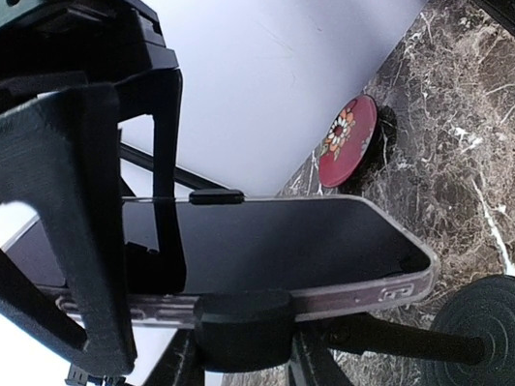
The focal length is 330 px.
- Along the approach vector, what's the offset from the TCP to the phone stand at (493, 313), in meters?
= 0.04
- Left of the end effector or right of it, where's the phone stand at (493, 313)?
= right
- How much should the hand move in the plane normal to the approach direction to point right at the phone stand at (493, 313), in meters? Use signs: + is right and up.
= [0.17, -0.07]
